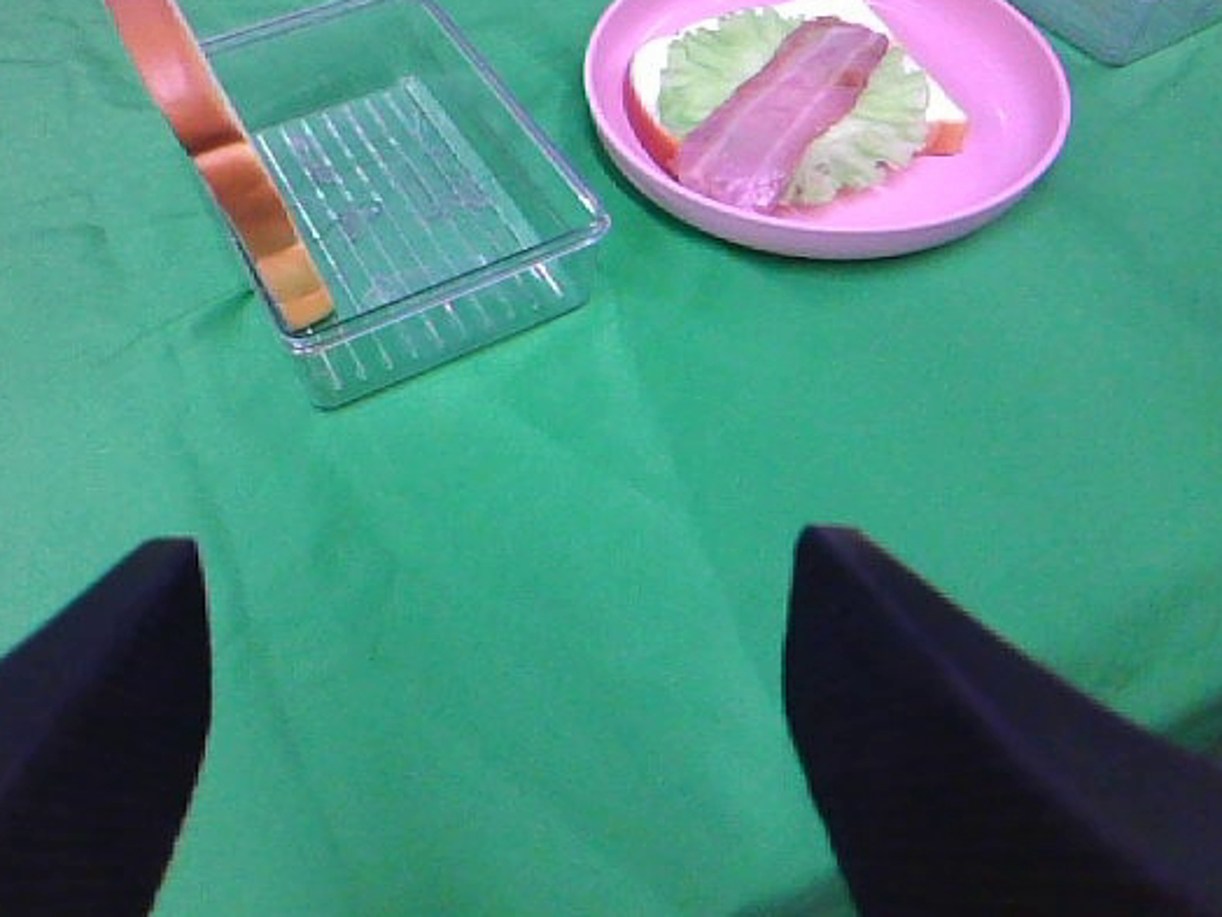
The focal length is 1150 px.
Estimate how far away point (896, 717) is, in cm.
9.4
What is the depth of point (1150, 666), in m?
0.368
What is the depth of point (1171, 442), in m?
0.420
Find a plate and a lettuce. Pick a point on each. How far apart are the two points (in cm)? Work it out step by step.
Plate: at (975, 45), depth: about 54.9 cm
Lettuce: at (882, 134), depth: about 49.4 cm
Difference in the image plane: about 8.0 cm
Depth difference = 54.9 - 49.4 = 5.5 cm
Straight-line distance = sqrt(difference in the image plane^2 + depth difference^2) = sqrt(8.0^2 + 5.5^2) = 9.7 cm
